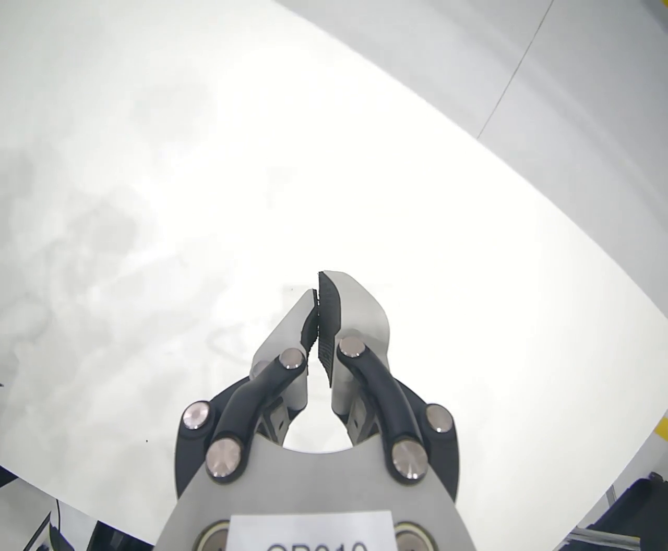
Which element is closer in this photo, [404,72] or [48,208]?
[48,208]

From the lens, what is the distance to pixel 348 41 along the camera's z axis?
712 millimetres

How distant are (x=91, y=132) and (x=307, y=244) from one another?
214mm

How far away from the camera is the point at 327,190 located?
232 millimetres

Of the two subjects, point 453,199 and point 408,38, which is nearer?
point 453,199

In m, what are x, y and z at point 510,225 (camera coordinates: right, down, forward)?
(0.186, -0.050, 0.246)

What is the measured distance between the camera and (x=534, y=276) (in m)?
0.26

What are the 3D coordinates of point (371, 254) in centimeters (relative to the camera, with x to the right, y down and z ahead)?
(4.4, -1.9, 24.4)

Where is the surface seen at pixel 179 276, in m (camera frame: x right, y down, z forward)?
(-0.137, 0.002, 0.238)

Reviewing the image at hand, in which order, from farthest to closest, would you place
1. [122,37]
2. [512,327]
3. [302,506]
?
[512,327] > [122,37] > [302,506]

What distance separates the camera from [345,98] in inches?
8.61

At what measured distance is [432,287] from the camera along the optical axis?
25.3 centimetres

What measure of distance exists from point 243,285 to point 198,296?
44 mm

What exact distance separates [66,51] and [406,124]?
0.31 metres

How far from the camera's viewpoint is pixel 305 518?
0.05 meters

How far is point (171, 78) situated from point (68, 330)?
25.6cm

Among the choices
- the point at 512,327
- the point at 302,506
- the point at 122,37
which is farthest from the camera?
the point at 512,327

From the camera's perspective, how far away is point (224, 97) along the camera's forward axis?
21.3 cm

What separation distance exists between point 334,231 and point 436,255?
0.10 m

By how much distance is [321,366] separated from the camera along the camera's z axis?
0.26m

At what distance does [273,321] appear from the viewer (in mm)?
251

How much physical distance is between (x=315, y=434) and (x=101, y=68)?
405mm

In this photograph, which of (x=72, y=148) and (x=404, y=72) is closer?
(x=72, y=148)
